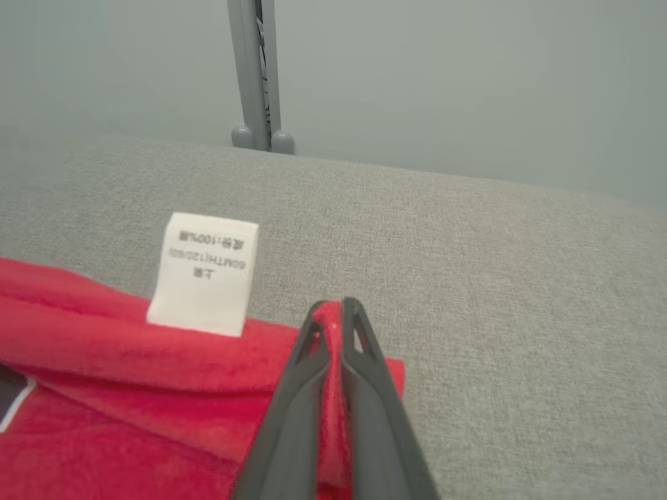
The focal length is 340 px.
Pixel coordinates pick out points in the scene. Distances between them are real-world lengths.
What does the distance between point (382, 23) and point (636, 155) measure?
43.6cm

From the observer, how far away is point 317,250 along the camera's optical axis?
0.196m

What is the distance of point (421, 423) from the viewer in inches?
5.03

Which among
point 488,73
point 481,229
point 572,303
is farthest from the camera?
point 488,73

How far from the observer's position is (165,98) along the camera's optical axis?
0.595 meters

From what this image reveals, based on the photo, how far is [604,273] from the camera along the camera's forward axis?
0.683ft

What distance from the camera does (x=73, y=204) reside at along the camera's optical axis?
0.687 ft

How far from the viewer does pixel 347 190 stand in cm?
25.2

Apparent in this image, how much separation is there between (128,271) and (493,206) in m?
0.241

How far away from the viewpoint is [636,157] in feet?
1.767

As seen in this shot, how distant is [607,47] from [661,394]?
49.7cm

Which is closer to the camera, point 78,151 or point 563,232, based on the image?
point 563,232

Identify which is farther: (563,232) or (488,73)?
(488,73)

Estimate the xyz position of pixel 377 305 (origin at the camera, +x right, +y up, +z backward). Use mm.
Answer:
(21, -28, -170)

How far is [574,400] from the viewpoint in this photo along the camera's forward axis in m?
0.142

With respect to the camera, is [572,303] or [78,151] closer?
[572,303]

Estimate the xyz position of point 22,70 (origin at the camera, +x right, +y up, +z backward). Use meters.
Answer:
(-0.548, 0.317, -0.595)

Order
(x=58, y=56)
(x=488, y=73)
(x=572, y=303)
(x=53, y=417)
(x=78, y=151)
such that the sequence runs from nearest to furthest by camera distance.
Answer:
(x=53, y=417), (x=572, y=303), (x=78, y=151), (x=488, y=73), (x=58, y=56)

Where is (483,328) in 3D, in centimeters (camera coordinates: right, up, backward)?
(7.2, -3.8, -16.6)

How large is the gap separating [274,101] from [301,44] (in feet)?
0.310

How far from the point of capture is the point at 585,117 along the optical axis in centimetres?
51.7

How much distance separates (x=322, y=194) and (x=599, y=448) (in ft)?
0.659

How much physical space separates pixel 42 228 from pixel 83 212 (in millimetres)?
23
